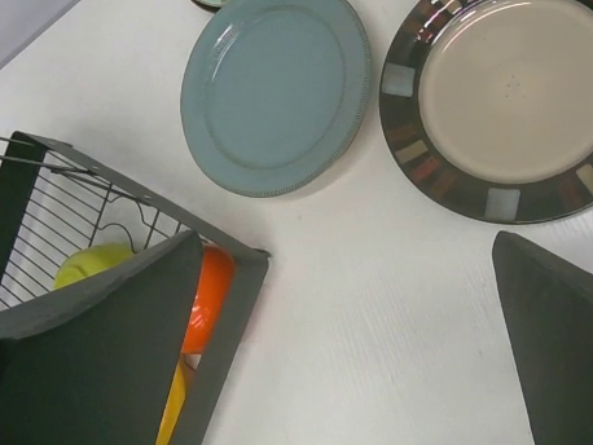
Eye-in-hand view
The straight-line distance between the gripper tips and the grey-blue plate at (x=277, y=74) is 39.0 cm.
